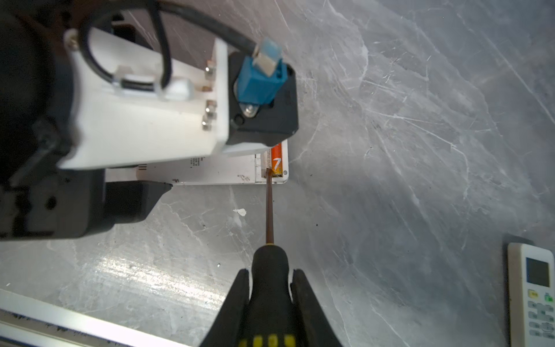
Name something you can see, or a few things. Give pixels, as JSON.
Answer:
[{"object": "screwdriver", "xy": [269, 207]}]

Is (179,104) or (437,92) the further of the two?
(437,92)

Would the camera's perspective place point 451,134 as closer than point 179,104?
No

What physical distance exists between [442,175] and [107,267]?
394 millimetres

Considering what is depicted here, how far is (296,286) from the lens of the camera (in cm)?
7.9

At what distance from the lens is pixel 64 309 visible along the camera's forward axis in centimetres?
17.0

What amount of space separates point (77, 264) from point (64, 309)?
3.5 cm

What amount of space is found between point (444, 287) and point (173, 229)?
1.033 ft

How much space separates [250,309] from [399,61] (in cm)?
34.2

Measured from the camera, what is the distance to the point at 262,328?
0.063m

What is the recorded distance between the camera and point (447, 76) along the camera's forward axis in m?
0.290

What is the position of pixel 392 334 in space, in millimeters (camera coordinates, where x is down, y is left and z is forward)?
(170, -133, 212)

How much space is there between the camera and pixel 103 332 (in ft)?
0.569

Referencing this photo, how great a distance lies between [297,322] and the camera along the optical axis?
67mm

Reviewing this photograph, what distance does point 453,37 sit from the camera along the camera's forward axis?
30.7cm

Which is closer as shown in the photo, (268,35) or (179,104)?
(179,104)

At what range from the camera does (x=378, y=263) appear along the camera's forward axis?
0.732 feet

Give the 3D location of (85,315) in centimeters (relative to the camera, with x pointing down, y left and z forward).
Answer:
(12.2, 16.4, 17.2)
